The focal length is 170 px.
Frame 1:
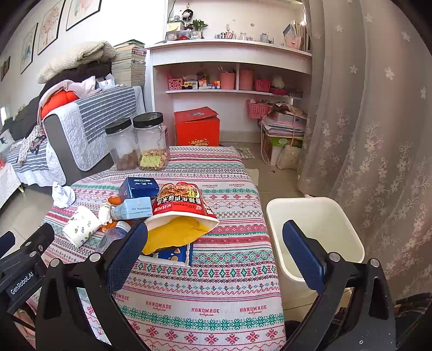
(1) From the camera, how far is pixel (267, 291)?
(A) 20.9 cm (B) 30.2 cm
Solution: (A)
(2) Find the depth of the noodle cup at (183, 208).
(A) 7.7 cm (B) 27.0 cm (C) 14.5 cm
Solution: (B)
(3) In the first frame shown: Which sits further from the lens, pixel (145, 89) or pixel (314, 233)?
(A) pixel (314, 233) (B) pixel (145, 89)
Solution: (B)
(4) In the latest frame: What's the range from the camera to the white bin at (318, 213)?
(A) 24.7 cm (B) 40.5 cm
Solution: (B)
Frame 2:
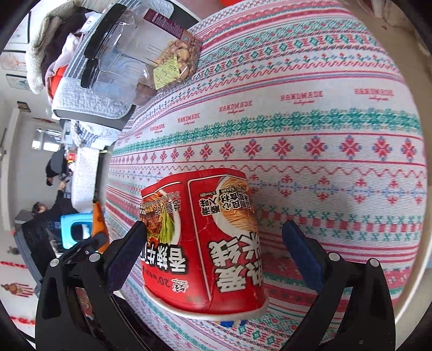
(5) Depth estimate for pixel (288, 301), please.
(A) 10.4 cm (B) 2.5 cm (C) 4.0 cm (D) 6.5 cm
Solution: (A)
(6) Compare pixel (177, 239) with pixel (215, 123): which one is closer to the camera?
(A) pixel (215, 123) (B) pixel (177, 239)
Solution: (B)
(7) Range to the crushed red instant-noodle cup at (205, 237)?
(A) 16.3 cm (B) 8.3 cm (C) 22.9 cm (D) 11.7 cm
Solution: (B)
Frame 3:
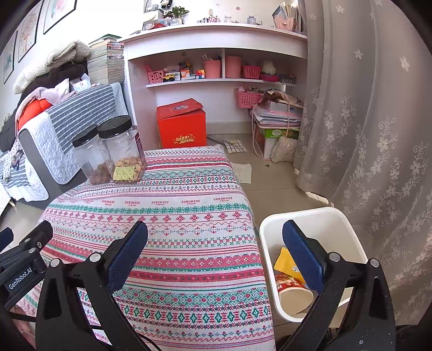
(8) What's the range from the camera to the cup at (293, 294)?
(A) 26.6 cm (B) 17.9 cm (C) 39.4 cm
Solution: (A)
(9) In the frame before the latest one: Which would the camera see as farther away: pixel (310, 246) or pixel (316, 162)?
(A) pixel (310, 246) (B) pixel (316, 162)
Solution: (B)
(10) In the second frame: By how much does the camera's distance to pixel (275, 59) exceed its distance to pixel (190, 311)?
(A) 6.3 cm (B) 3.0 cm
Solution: (A)
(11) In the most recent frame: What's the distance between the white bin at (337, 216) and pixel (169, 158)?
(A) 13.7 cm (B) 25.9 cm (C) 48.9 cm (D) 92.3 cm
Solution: (C)
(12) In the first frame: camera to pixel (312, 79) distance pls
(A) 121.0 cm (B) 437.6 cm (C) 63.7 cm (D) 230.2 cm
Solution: (C)
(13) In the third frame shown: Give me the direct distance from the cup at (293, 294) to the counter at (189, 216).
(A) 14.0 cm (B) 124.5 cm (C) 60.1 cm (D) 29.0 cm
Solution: (D)
